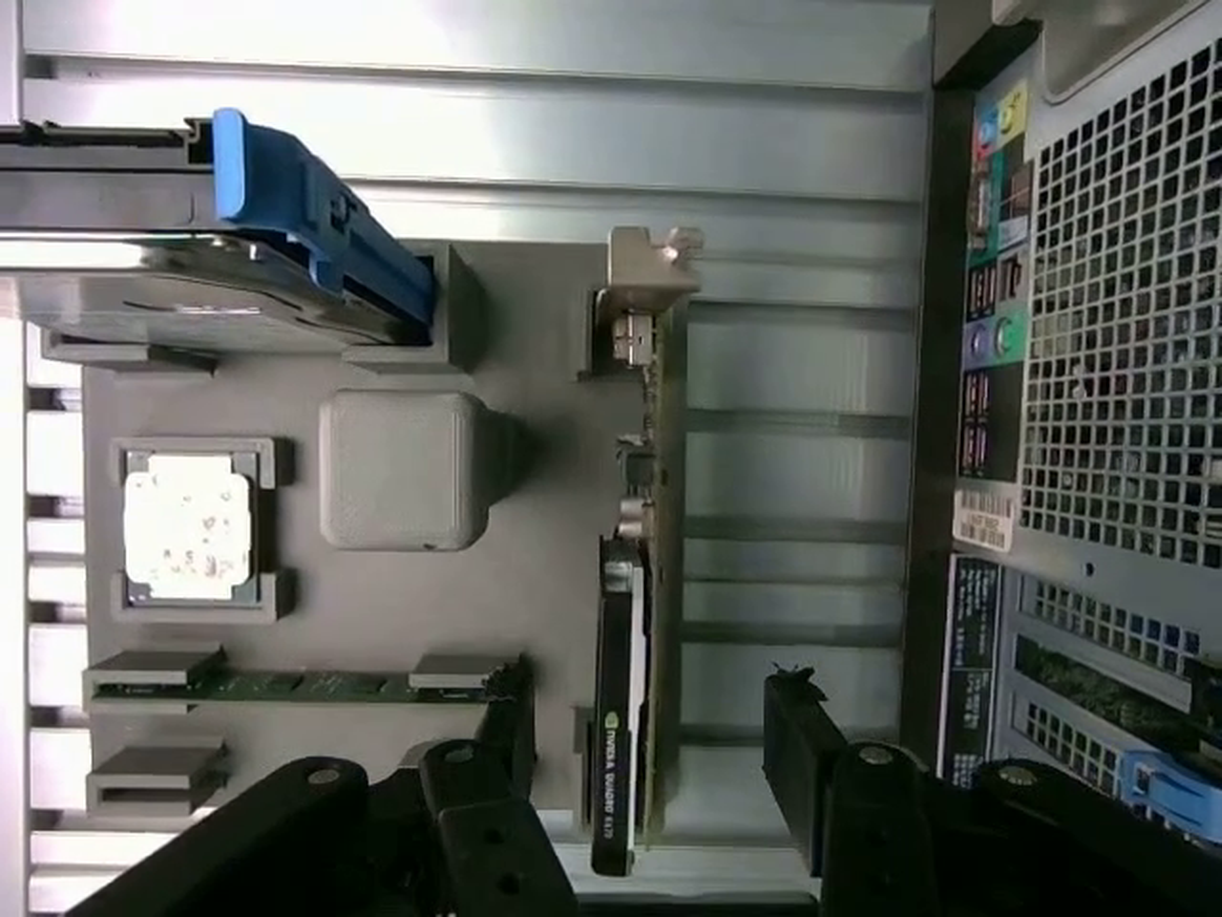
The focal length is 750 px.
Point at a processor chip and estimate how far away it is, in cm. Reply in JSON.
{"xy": [188, 526], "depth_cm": 25.7}
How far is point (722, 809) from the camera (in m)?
0.288
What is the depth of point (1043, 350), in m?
0.214
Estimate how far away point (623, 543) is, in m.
0.208
